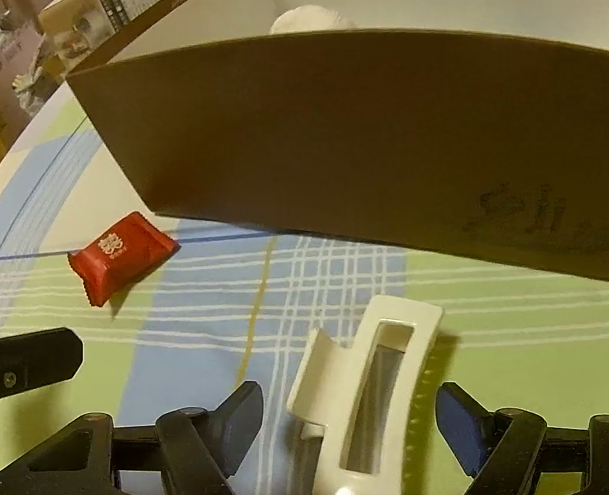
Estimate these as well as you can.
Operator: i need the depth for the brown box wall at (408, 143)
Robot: about 0.165m
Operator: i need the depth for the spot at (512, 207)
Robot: about 0.169m
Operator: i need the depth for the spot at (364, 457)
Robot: about 0.141m
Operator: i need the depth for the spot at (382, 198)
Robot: about 0.197m
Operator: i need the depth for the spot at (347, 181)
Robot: about 0.197m
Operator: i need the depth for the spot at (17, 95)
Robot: about 0.918m
